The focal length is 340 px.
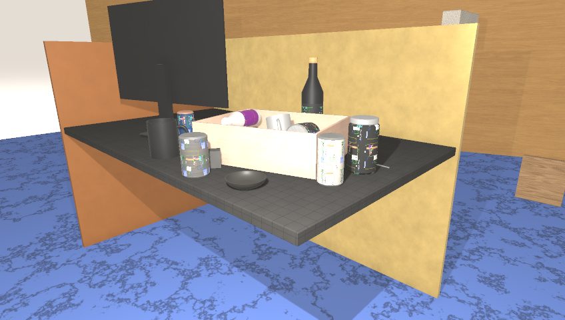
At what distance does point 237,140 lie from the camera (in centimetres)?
97.3

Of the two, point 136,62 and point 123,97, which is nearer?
point 136,62

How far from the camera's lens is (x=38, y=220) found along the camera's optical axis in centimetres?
204.1

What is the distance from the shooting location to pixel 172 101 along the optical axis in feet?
4.430

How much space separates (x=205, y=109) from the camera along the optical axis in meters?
2.086

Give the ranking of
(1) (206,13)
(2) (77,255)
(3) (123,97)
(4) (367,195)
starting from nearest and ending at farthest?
(4) (367,195) → (1) (206,13) → (3) (123,97) → (2) (77,255)

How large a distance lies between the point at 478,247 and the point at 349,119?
1140mm

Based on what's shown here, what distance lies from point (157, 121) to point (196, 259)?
2.591ft

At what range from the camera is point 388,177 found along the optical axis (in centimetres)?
90.7

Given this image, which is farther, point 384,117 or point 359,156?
point 384,117

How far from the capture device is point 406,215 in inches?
54.37

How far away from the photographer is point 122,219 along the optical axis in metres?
1.861

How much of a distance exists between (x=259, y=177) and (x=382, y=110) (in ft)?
2.312

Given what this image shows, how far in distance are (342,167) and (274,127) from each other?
0.302m

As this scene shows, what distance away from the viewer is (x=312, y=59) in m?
1.152

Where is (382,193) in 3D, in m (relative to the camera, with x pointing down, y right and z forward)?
(0.083, 0.246, 0.845)

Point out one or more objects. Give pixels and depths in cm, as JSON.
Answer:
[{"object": "mug", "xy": [164, 138], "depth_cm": 106.0}, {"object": "bowl", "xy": [245, 179], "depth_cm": 87.8}, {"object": "monitor", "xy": [170, 53], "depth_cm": 129.0}, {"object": "can", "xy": [194, 155], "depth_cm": 88.5}]

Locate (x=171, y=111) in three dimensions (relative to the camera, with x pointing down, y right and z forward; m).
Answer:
(-0.190, -0.436, 1.354)
